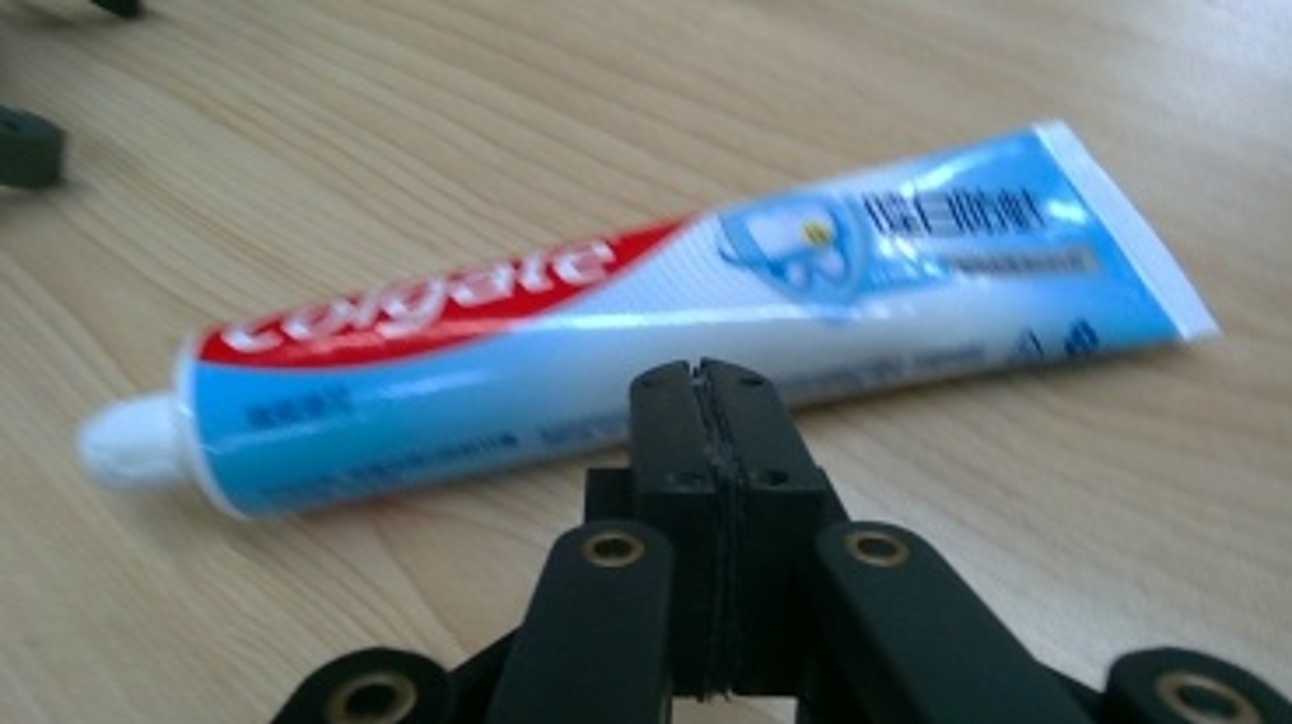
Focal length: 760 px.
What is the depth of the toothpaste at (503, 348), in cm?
15.2
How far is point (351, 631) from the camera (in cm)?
14.5
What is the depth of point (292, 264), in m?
0.195
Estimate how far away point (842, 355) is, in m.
0.139
